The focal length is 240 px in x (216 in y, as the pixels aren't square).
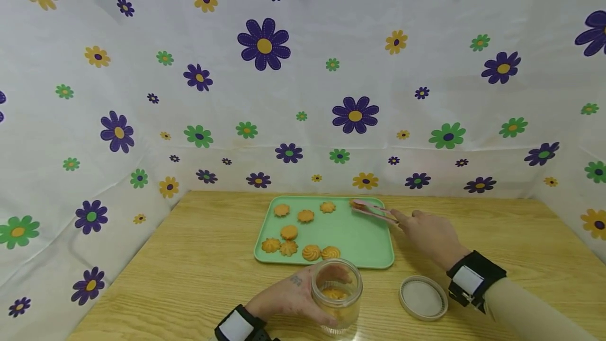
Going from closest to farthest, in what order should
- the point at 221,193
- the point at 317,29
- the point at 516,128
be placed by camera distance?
the point at 317,29, the point at 516,128, the point at 221,193

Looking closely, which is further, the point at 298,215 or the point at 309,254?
the point at 298,215

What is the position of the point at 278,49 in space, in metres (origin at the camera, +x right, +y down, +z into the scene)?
(-0.065, -0.251, 0.452)

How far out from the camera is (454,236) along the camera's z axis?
1.415 ft

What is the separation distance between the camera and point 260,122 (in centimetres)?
56.8

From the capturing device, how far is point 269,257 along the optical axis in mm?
532

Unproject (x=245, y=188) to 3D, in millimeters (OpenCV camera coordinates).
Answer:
(-203, 59, 725)

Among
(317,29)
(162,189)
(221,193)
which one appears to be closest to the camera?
(317,29)

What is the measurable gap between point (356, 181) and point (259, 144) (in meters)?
0.282

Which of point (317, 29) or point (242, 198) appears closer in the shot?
point (317, 29)

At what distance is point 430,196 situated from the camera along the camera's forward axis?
66.0 cm

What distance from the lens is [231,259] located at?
537 mm

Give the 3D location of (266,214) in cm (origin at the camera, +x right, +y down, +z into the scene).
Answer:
(-12.3, 13.0, 63.8)

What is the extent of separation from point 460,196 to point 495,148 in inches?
6.52

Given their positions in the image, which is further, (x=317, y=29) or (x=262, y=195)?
(x=262, y=195)

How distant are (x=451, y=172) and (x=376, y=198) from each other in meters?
0.198

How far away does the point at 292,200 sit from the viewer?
0.668 m

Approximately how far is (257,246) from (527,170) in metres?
0.663

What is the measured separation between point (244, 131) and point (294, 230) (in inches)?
11.45

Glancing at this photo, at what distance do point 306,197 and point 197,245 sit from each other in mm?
298

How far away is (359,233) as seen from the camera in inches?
22.24

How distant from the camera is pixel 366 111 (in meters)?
0.514

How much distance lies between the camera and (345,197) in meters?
0.674
